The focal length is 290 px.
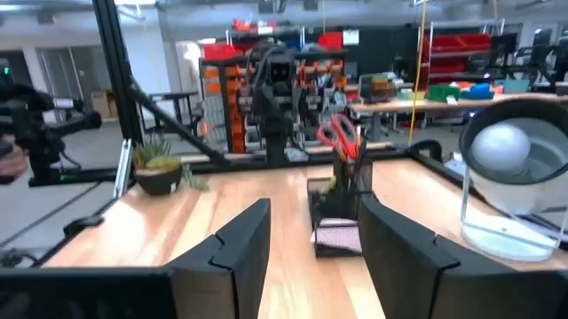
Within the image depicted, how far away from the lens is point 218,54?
2.475 m

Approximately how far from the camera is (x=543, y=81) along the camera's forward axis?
3140mm

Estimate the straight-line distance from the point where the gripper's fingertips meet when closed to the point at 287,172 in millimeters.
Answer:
625

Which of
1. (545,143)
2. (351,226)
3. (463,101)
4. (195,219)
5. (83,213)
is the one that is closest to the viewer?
(545,143)

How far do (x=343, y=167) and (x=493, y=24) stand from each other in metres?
5.645

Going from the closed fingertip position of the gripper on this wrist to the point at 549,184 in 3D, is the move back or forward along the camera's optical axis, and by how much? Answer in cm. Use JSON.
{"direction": "forward", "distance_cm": 19.4}

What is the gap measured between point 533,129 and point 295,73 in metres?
0.409

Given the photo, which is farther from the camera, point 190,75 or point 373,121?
point 190,75

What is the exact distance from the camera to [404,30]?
4.509 meters

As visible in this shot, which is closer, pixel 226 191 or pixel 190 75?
pixel 226 191

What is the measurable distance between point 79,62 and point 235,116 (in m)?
3.883

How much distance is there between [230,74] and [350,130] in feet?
6.976

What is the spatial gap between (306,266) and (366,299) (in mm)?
89

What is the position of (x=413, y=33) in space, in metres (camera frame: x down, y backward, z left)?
(-2.031, -4.521, -2.026)

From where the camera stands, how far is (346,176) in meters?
0.501

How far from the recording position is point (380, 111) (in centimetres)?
230.0

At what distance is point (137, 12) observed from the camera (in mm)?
4893

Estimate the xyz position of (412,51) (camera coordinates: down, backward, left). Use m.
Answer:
(-1.730, -4.511, -2.006)

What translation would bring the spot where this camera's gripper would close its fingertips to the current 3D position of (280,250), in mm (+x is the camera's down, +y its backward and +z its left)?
(109, -303, 17)

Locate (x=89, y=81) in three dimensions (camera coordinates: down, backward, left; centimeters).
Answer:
(-133.6, -478.9, 329.2)

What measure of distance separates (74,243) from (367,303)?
45.7 cm

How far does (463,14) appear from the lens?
180.09 inches

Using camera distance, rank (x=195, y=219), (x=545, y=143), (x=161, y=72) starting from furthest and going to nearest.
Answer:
(x=161, y=72) → (x=195, y=219) → (x=545, y=143)

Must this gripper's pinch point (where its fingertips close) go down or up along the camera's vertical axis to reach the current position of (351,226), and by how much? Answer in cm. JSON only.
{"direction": "down", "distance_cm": 8.3}

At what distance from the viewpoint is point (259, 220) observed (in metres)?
0.084

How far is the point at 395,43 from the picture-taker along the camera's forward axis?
14.820 ft

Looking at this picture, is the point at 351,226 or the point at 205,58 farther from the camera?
the point at 205,58
